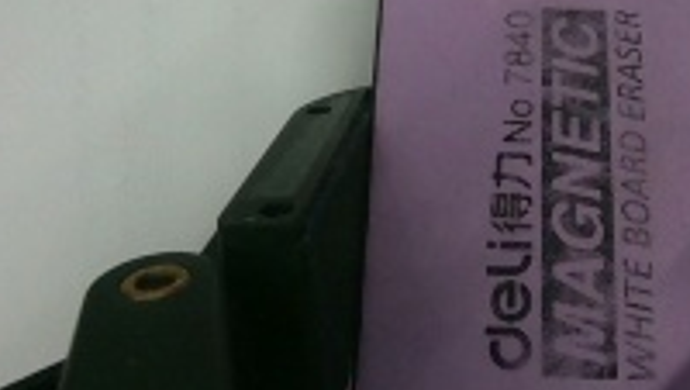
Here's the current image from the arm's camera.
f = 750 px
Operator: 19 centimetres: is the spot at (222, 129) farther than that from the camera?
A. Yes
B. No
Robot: B
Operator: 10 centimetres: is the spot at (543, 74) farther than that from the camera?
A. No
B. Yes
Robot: A
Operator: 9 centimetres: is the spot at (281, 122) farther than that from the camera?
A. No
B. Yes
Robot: B
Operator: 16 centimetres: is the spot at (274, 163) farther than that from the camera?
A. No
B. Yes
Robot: A
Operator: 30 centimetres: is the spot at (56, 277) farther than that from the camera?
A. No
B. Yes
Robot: A
